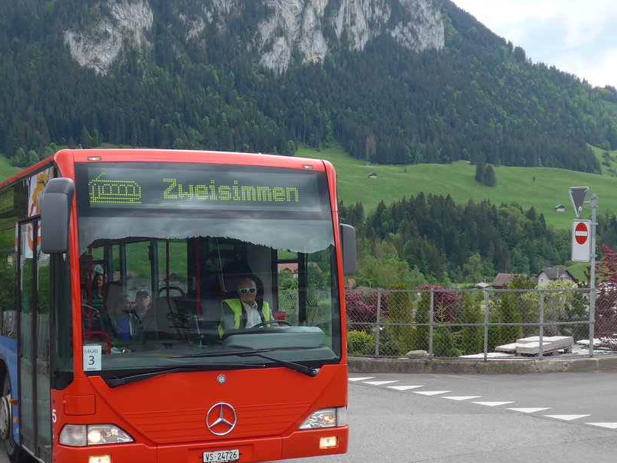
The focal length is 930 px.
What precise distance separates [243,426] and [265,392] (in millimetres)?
304

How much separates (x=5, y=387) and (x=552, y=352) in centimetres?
1328

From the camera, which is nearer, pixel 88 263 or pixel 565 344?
pixel 88 263

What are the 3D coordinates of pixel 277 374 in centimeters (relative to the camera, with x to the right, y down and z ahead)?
(-24, 111, 726)

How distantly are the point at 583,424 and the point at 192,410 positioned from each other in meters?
6.20

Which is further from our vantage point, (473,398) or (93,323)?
(473,398)

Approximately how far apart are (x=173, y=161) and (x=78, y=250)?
3.53 feet

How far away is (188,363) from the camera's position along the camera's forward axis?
6891 millimetres

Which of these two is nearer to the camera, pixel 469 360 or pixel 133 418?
pixel 133 418

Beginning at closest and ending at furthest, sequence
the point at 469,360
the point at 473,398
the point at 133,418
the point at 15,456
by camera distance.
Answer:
the point at 133,418 → the point at 15,456 → the point at 473,398 → the point at 469,360

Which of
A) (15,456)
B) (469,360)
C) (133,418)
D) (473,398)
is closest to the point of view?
(133,418)

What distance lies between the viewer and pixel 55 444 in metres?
6.72

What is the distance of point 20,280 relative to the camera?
796 centimetres

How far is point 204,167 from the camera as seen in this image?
24.2 feet

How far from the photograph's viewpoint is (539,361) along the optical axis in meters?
17.8

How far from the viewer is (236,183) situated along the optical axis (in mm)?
7440

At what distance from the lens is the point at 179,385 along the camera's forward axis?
6.85 meters

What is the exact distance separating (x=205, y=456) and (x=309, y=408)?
37.2 inches

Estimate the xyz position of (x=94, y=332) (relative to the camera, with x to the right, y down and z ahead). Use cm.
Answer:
(-155, 73, 670)

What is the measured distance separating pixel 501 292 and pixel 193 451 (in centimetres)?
1382

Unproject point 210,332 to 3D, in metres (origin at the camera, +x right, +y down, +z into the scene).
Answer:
(-0.75, 0.77, 7.07)

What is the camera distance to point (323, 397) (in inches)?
294

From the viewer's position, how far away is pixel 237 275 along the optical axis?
23.8ft
